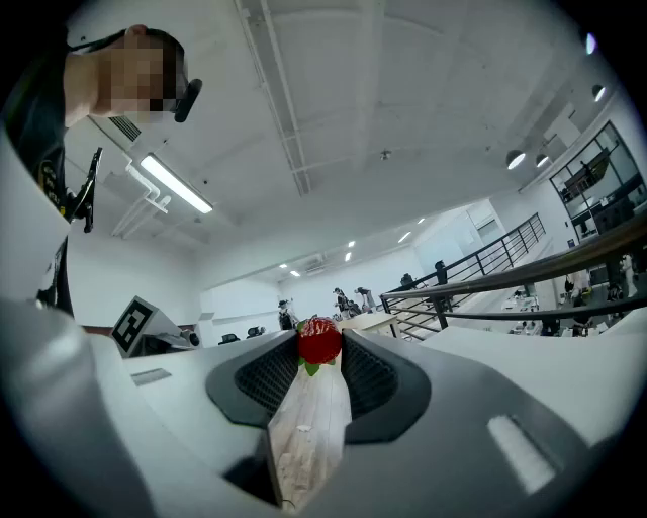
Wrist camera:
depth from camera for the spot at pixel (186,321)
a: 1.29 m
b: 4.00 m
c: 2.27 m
c

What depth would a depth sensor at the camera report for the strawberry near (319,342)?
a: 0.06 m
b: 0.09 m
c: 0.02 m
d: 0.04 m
b

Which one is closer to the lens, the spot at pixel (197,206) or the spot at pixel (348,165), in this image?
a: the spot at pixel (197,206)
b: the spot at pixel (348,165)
a

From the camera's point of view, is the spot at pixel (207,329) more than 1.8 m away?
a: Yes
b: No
a

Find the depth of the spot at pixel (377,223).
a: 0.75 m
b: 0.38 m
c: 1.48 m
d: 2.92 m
d

